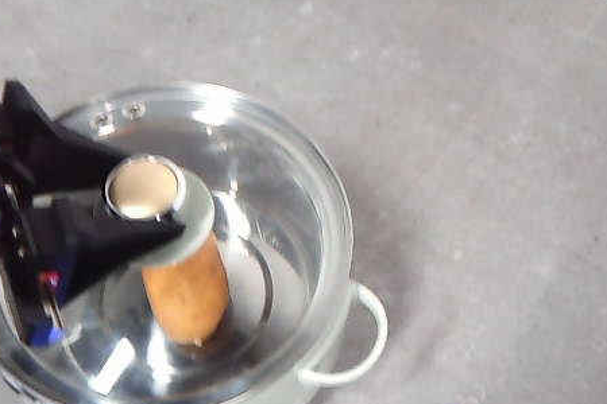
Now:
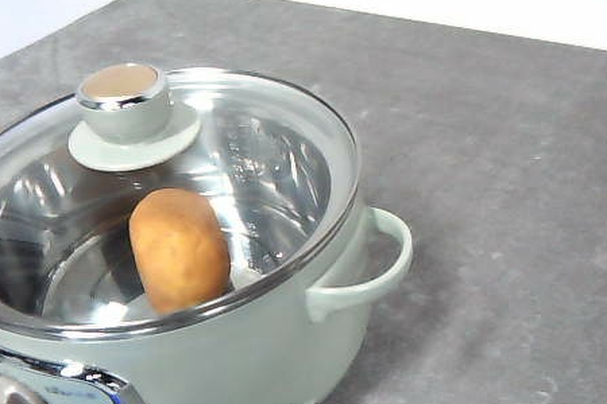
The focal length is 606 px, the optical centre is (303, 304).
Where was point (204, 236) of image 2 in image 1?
[209, 281]
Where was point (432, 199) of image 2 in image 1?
[410, 182]
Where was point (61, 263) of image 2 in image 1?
hidden
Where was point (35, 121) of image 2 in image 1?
hidden
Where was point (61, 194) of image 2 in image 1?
hidden
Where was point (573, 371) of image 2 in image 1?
[501, 381]
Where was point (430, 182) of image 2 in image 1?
[411, 159]
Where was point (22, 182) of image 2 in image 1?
hidden
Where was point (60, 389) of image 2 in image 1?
out of view
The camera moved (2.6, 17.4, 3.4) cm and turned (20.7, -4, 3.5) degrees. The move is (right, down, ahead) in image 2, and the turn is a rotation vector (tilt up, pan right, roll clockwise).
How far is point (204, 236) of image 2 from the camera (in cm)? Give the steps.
In image 1: (209, 281)
Lens distortion: small
With the camera's turn undone = (209, 281) rotated by (-20.7, 4, -3.5) degrees = (254, 511)
Parallax in y = 511 - 236 = 275 px
Pixels from centre = 511 - 304 = 207 px
Depth = (focal length × move down - pixels from centre × move ahead) / parallax = (606 × 17.4 - 207 × 3.4) / 275 = (10544.4 - 703.8) / 275 = 9840.6 / 275 = 35.8 cm
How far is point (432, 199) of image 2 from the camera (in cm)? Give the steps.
In image 1: (410, 182)
Lens distortion: small
With the camera's turn undone = (410, 182) rotated by (-20.7, 4, -3.5) degrees = (453, 396)
Parallax in y = 396 - 199 = 197 px
Pixels from centre = 396 - 304 = 92 px
Depth = (focal length × move down - pixels from centre × move ahead) / parallax = (606 × 17.4 - 92 × 3.4) / 197 = (10544.4 - 312.8) / 197 = 10231.6 / 197 = 51.9 cm
